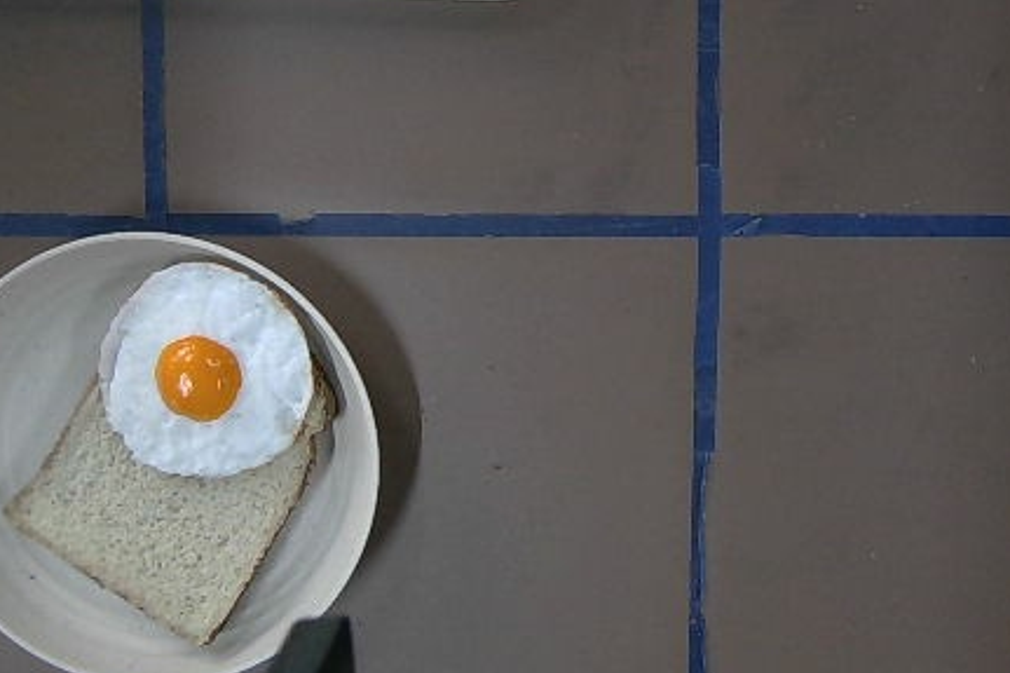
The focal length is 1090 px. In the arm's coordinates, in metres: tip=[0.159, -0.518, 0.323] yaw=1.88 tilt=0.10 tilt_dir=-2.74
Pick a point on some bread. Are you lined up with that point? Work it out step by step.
Bread: pixel (179, 545)
Where the gripper would land: (635, 362)
Offset right in the picture ~ -0.200 m
Offset up in the picture ~ -0.074 m
Picture right, in the arm's axes = (cos(yaw), sin(yaw)) = (cos(1.88), sin(1.88)) = (-0.304, 0.953)
Picture up, in the arm's axes = (-sin(yaw), cos(yaw)) = (-0.953, -0.304)
Move = offset right * picture right + offset up * picture up = -0.200 * (-0.304, 0.953) + (-0.074) * (-0.953, -0.304) = (0.131, -0.168) m
Target = tip + move = (0.159, -0.518) + (0.131, -0.168) = (0.290, -0.686) m
Length of the move = sqrt(0.131**2 + (-0.168)**2) = 0.213 m
Lined up (within 0.02 m)? 0.213 >= 0.02, so no
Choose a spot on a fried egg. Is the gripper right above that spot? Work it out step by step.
Fried egg: pixel (205, 359)
Where the gripper would land: (635, 362)
Offset right in the picture ~ -0.180 m
Offset up in the picture ~ 0.009 m
Picture right, in the arm's axes = (cos(yaw), sin(yaw)) = (cos(1.88), sin(1.88)) = (-0.304, 0.953)
Picture up, in the arm's axes = (-sin(yaw), cos(yaw)) = (-0.953, -0.304)
Move = offset right * picture right + offset up * picture up = -0.180 * (-0.304, 0.953) + 0.009 * (-0.953, -0.304) = (0.046, -0.174) m
Target = tip + move = (0.159, -0.518) + (0.046, -0.174) = (0.205, -0.692) m
Length of the move = sqrt(0.046**2 + (-0.174)**2) = 0.180 m
Lined up (within 0.02 m)? 0.180 >= 0.02, so no
